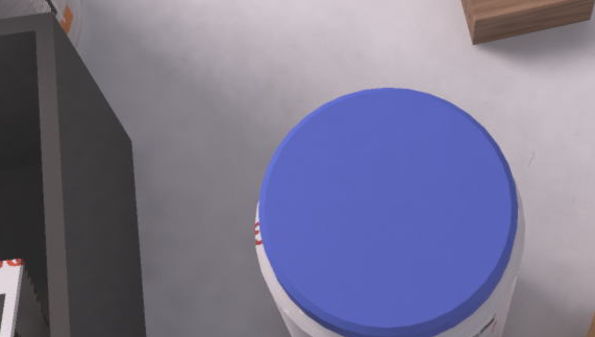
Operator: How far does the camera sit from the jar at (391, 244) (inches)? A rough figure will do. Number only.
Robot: 14
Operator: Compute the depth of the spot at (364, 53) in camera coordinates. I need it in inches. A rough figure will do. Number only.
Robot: 21
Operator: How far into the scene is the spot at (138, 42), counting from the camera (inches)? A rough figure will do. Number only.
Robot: 22
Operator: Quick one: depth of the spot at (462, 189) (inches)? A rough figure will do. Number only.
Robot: 15
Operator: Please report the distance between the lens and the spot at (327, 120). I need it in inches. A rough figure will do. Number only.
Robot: 15
